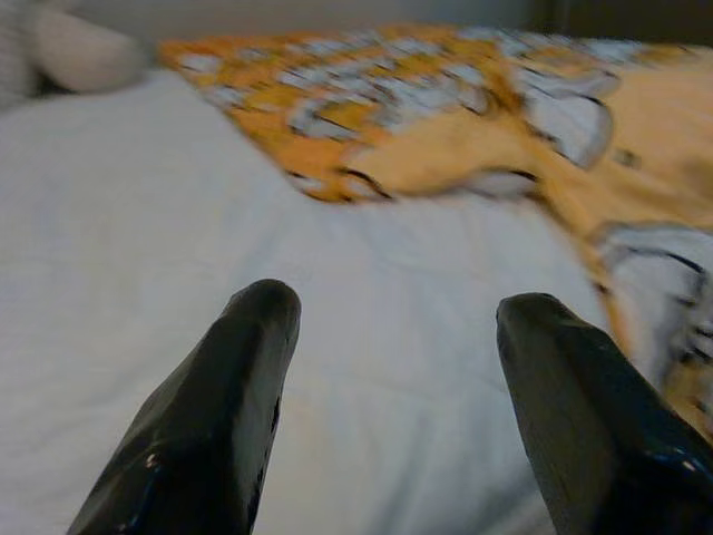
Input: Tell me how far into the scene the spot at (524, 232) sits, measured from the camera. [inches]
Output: about 15.9 in
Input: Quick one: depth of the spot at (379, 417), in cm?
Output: about 27.6 cm
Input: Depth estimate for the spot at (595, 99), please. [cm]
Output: about 45.4 cm
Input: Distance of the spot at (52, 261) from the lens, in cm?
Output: about 41.9 cm
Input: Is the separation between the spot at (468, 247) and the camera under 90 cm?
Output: yes
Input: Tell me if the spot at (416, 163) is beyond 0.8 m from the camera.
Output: no
